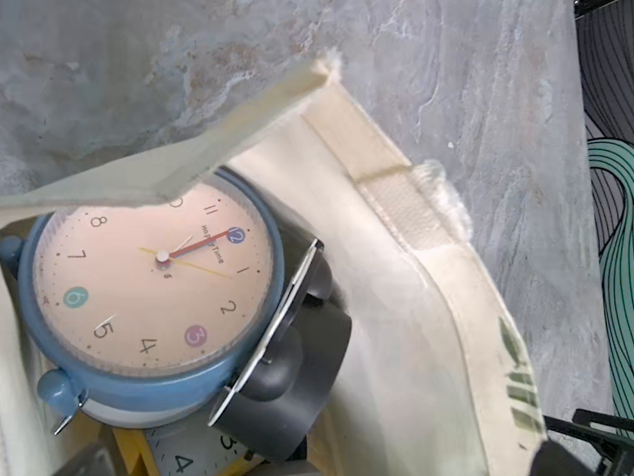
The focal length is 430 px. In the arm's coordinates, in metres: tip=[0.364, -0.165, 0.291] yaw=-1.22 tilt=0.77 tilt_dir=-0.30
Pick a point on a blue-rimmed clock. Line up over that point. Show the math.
Blue-rimmed clock: at (153, 282)
Going straight down, the gripper lands at: (194, 361)
Error right in the picture ≈ -0.015 m
Error up in the picture ≈ 0.031 m
Picture right, in the arm's axes = (cos(yaw), sin(yaw)) = (cos(-1.22), sin(-1.22)) = (0.344, -0.939)
Picture up, in the arm's axes = (-sin(yaw), cos(yaw)) = (0.939, 0.344)
Move = error right × picture right + error up × picture up = -0.015 × (0.344, -0.939) + 0.031 × (0.939, 0.344) = (0.024, 0.025) m
New position = tip + move = (0.364, -0.165) + (0.024, 0.025) = (0.388, -0.140) m
Distance to move = √(0.024² + 0.025²) = 0.035 m
Already lined up (within 0.02 m)? 0.035 ≥ 0.02, so no
